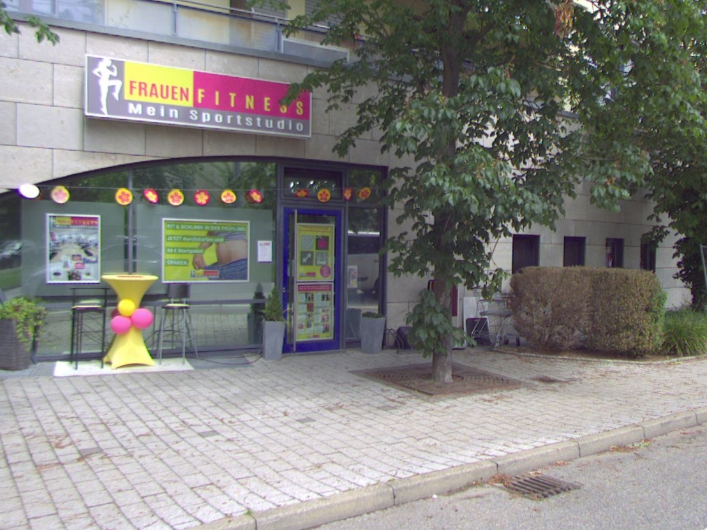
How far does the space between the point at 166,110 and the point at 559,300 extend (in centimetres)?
642

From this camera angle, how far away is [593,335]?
10057mm

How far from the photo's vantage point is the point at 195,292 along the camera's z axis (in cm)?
929

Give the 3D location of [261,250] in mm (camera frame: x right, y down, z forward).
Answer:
(-1354, -213, 9634)

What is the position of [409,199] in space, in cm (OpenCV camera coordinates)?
(63, -70, 707)

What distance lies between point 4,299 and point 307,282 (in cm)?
398

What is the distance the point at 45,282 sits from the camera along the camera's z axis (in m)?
8.63

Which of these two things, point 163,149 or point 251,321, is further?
point 251,321

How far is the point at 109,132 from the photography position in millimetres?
8667

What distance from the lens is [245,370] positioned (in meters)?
8.28

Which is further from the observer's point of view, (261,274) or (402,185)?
(261,274)

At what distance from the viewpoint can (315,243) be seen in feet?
32.8

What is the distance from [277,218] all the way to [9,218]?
3.44 m

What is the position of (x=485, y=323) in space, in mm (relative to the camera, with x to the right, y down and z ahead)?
(2394, 1020, 11240)

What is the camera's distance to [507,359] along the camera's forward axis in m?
9.53

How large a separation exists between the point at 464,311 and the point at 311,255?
120 inches

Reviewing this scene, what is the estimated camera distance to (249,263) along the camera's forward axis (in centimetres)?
953

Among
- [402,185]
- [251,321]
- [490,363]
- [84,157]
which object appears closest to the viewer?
[402,185]

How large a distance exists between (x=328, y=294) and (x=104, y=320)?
330 cm

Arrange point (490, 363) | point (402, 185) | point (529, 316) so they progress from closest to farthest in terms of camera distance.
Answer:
1. point (402, 185)
2. point (490, 363)
3. point (529, 316)

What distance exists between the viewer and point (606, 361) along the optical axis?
9476 millimetres

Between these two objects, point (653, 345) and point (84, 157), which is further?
point (653, 345)

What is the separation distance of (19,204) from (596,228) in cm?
1058
